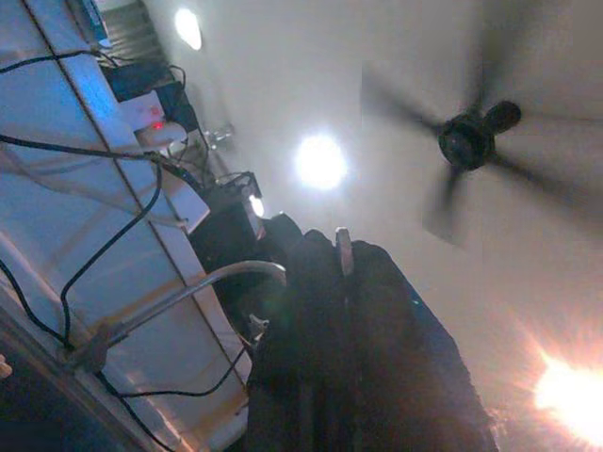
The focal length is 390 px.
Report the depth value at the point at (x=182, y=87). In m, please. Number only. 0.562
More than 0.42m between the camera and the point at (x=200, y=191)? yep
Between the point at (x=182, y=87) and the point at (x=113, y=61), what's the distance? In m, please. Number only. 0.095
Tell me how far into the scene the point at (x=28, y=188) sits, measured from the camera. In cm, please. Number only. 46.1
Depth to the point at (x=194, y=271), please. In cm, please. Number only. 60.5
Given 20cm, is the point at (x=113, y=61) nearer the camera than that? nope
